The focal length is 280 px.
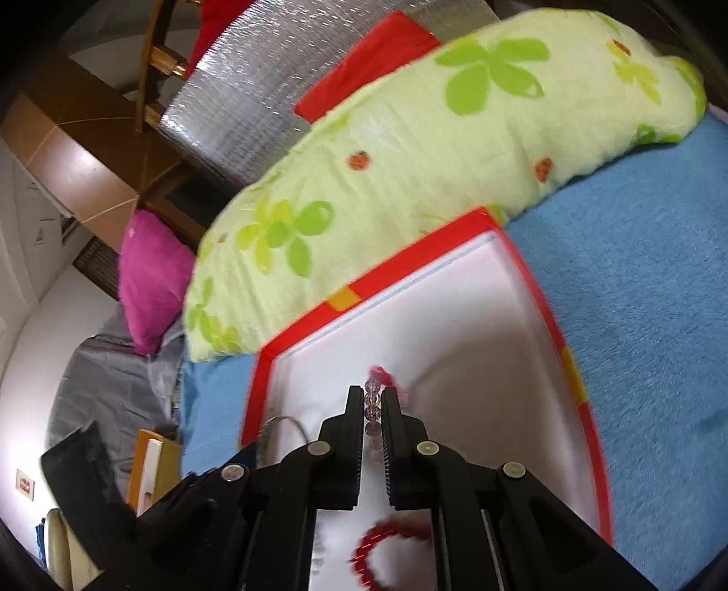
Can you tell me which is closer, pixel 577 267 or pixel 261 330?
pixel 577 267

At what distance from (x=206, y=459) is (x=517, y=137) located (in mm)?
528

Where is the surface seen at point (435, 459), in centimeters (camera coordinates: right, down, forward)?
(1.9, 3.9, 7.0)

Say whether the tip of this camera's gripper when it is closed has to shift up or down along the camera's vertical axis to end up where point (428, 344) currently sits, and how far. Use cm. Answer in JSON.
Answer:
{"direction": "up", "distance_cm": 2.1}

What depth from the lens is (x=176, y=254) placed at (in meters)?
0.62

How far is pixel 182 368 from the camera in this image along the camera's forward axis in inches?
22.56

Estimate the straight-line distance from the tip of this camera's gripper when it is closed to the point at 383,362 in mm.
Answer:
67

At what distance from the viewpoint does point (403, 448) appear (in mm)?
79

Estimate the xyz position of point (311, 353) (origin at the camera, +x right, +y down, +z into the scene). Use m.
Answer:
(-0.056, 0.032, 0.267)

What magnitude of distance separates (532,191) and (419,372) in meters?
0.15

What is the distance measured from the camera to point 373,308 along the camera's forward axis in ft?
0.76

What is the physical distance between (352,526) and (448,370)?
11.6 centimetres

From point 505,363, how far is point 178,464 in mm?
615

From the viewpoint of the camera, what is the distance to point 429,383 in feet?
0.53

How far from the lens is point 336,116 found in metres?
0.46

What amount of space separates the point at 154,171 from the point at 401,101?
939mm

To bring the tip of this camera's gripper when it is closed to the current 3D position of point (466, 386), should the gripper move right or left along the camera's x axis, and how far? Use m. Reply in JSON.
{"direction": "right", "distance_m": 0.053}

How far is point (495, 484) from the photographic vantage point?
0.06 m

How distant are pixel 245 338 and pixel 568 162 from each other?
1.254ft

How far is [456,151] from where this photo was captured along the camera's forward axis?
15.8cm

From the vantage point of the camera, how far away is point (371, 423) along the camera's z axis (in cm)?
12.8

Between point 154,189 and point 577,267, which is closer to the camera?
point 577,267

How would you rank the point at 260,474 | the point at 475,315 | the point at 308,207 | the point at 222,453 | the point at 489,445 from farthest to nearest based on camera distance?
1. the point at 222,453
2. the point at 308,207
3. the point at 475,315
4. the point at 489,445
5. the point at 260,474

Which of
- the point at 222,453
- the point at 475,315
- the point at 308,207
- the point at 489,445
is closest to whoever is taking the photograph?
the point at 489,445

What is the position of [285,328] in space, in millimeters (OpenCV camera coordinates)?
(-93, 9, 302)

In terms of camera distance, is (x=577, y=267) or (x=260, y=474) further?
(x=577, y=267)

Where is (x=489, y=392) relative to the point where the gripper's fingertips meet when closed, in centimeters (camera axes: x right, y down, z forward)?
(6.3, 0.1, 0.5)
